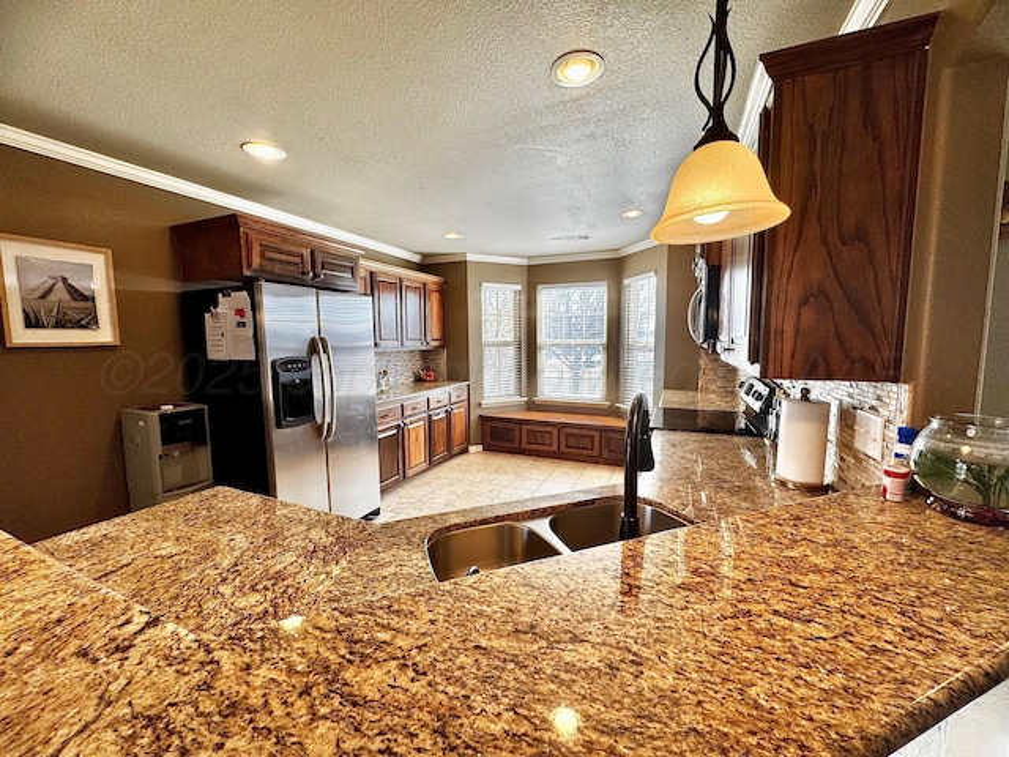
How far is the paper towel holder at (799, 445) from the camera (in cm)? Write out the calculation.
Edges: (806, 387), (798, 489)
True size: about 36.7 cm
Size in pixels = sqrt((806 - 798)^2 + (489 - 387)^2) = 102 px
Focal length: about 420 px
Depth = focal length * true size / size in pixels = 420 * 36.7 / 102 = 151.1 cm
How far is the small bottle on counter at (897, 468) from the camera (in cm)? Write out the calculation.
Edges: (905, 425), (892, 501)
True size: about 19.3 cm
Size in pixels = sqrt((905 - 892)^2 + (501 - 425)^2) = 77 px
Depth = focal length * true size / size in pixels = 420 * 19.3 / 77 = 105.3 cm
